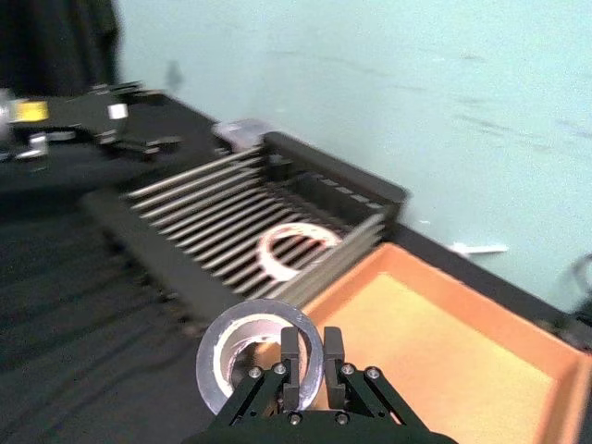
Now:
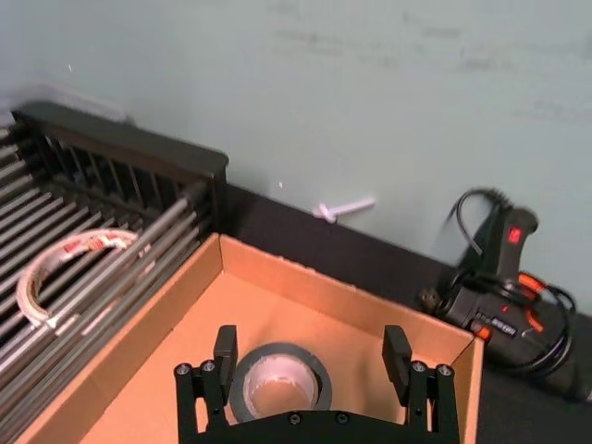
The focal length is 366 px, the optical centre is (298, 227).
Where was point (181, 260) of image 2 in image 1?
[364, 254]
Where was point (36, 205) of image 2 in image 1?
[258, 198]
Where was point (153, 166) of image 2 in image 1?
[355, 189]
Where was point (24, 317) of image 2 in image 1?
[260, 266]
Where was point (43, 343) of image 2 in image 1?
[311, 274]
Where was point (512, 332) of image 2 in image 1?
out of view
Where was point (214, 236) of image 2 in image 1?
[387, 244]
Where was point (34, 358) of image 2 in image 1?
[305, 281]
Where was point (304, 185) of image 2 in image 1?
[447, 226]
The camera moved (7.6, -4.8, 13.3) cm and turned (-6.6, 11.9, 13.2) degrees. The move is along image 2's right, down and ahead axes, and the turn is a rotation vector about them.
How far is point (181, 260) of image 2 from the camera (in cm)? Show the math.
Match in image 1: (364, 254)
Lens distortion: small
Corrected for the turn = (364, 254) rotated by (6.6, -11.9, -13.2) degrees = (287, 205)
Shift in x = 287 − 181 = 106 px
Pixels from centre = 287 − 298 = -11 px
Depth = (focal length × move right − pixels from centre × move ahead) ÷ shift = (366 × 7.6 − (-11) × 13.3) ÷ 106 = (2781.6 − (-146.3)) ÷ 106 = 2927.9 ÷ 106 = 27.6 cm
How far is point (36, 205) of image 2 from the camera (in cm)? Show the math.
Match in image 1: (258, 198)
Lens distortion: small
Corrected for the turn = (258, 198) rotated by (6.6, -11.9, -13.2) degrees = (166, 173)
Shift in x = 166 − 36 = 130 px
Pixels from centre = 166 − 298 = -132 px
Depth = (focal length × move right − pixels from centre × move ahead) ÷ shift = (366 × 7.6 − (-132) × 13.3) ÷ 130 = (2781.6 − (-1755.6)) ÷ 130 = 4537.2 ÷ 130 = 34.9 cm
